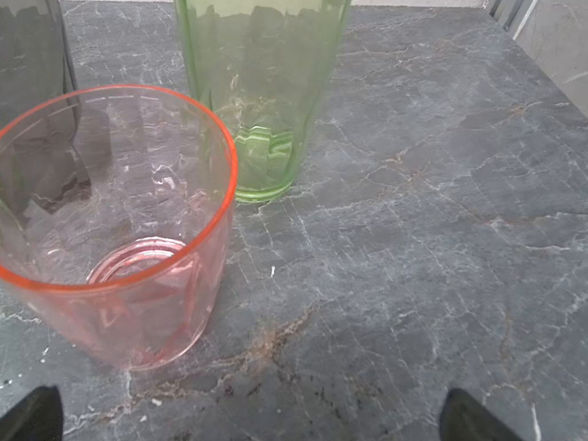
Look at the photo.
Q: Depth estimate for the spot at [491, 263], please.
[1] 13.4 cm [2] 23.2 cm [3] 69.0 cm [4] 40.0 cm
A: [2]
Q: Please compare the spot at [91, 100] and the spot at [132, 298] and say which is nearer to the camera.
[1] the spot at [91, 100] [2] the spot at [132, 298]
A: [2]
Q: Taking depth into account, what's the distance between the spot at [365, 405] and the spot at [584, 193]?
[1] 43.2 cm [2] 20.7 cm [3] 90.1 cm
A: [2]
